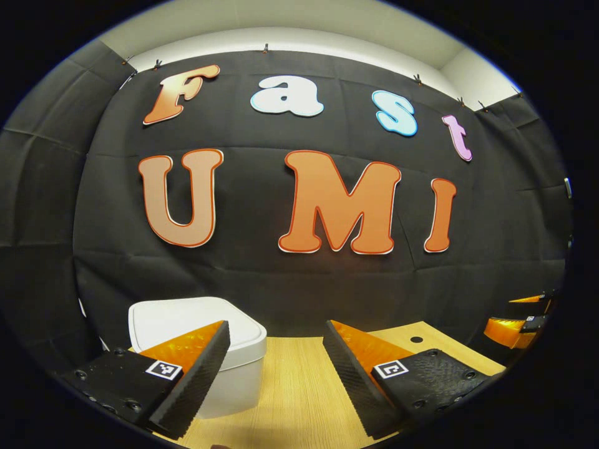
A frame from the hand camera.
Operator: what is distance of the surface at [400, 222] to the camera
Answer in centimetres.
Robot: It's about 59 cm away.
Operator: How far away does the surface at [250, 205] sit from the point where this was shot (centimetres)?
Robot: 53 cm or so.
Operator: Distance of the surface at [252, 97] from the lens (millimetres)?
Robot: The camera is 516 mm from the surface at [252, 97].
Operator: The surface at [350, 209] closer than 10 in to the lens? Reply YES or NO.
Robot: NO.
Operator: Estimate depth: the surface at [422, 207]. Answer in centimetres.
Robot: I'd say 60 cm.
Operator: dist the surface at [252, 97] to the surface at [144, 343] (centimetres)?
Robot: Just about 75 cm.
